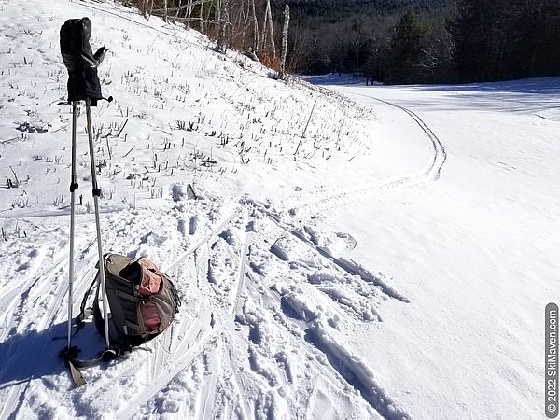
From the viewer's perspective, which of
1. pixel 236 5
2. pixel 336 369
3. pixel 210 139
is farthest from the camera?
pixel 236 5

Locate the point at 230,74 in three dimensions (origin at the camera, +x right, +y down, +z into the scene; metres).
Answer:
(-1.45, -3.95, 11.80)

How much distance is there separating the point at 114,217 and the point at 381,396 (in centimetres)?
350

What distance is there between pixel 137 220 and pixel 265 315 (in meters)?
2.08

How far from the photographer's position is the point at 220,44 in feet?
50.3

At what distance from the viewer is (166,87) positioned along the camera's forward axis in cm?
886

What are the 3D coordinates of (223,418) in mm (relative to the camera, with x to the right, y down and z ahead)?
(-372, 1375, 2676)

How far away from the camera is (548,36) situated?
37.5 meters

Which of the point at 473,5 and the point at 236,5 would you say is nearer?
the point at 236,5

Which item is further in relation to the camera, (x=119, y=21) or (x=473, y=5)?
(x=473, y=5)

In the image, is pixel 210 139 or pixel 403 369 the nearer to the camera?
pixel 403 369

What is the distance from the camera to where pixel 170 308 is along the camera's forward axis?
3238mm

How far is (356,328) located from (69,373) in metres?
2.27

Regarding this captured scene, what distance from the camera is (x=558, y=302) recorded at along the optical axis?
14.4 ft

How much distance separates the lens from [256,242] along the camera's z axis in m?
4.87

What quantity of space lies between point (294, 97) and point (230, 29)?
580cm

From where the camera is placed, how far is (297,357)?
3.22m

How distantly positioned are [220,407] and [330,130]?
863 centimetres

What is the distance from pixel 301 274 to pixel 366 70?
62963 mm

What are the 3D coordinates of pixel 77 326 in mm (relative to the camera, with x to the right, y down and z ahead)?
(-1610, 922, 3221)

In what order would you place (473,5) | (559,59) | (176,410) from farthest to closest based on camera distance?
(473,5) → (559,59) → (176,410)

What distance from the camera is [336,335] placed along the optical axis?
3473mm

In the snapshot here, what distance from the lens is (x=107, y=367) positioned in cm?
290
